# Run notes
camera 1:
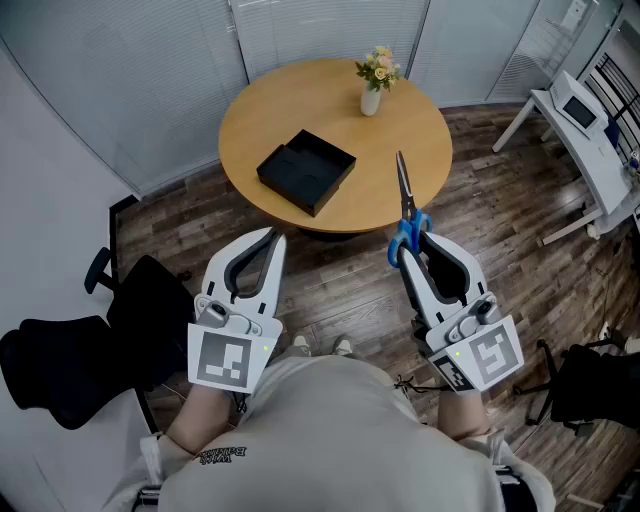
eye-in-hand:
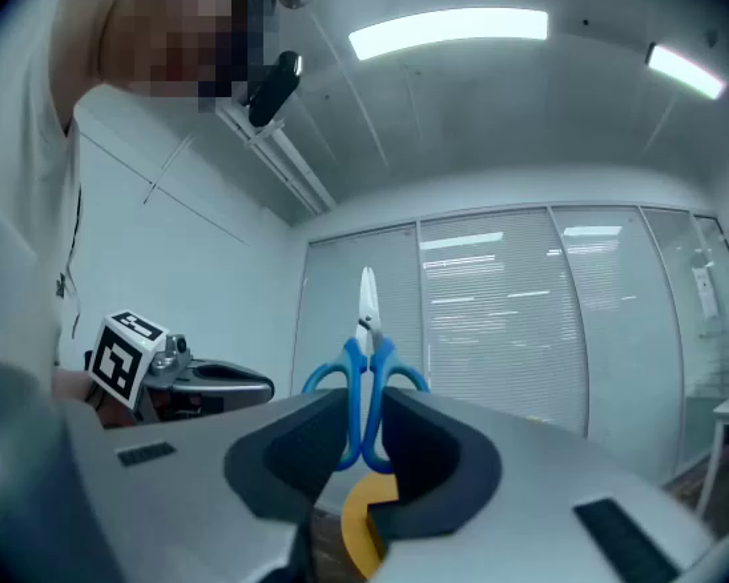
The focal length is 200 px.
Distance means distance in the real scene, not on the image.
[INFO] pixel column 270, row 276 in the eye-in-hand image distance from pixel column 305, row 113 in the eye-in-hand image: 1.59 m
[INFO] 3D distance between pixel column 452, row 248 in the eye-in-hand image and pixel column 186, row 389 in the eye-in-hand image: 1.53 m
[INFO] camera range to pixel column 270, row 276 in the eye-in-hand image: 1.74 m
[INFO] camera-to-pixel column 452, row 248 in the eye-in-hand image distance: 1.38 m
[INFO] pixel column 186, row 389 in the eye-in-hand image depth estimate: 0.14 m
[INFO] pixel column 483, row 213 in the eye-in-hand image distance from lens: 1.33 m
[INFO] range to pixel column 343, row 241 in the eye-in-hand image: 1.77 m
